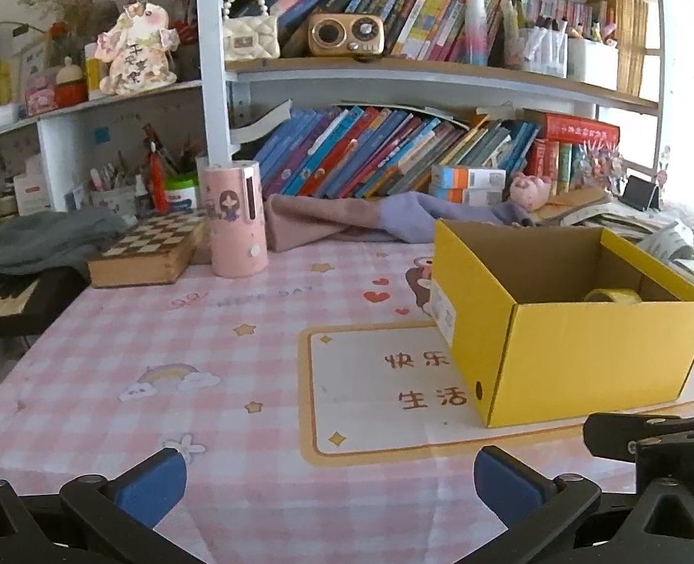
[INFO] point x=569, y=151 distance from lens: 906 millimeters
[INFO] viewer distance to point x=261, y=529: 319 millimeters
[INFO] point x=318, y=213 camera range: 787 millimeters
[INFO] deeper of point x=263, y=59 and point x=576, y=191: point x=576, y=191
[INFO] point x=70, y=306 observed depth: 588 millimeters
[INFO] camera depth of point x=599, y=529: 73 millimeters
[INFO] 3D distance between point x=318, y=213 and point x=263, y=59: 312 millimeters
[INFO] point x=70, y=306 / point x=576, y=191 distance: 988 millimeters
